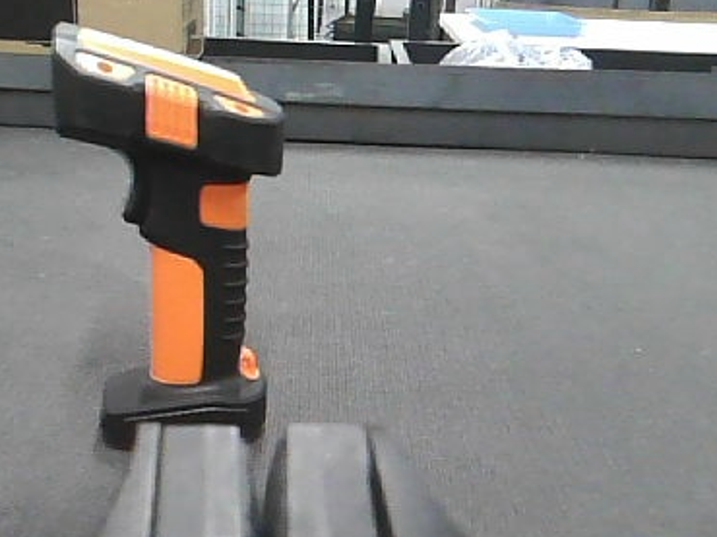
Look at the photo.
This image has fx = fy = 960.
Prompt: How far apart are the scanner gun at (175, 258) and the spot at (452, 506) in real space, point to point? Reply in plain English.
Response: That's roughly 15.7 centimetres.

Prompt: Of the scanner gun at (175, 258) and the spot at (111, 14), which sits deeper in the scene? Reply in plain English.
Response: The spot at (111, 14) is deeper.

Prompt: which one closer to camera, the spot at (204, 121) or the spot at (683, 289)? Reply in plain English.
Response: Should be the spot at (204, 121).

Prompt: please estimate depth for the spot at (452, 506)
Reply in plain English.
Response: Approximately 40.9 centimetres.

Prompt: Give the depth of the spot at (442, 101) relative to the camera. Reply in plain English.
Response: 98.1 centimetres.

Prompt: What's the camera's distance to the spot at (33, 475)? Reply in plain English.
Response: The depth is 40.5 centimetres.

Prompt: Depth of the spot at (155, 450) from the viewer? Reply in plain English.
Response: I'd say 10.2 centimetres.

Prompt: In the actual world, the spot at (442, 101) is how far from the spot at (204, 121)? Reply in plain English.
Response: approx 63.1 centimetres

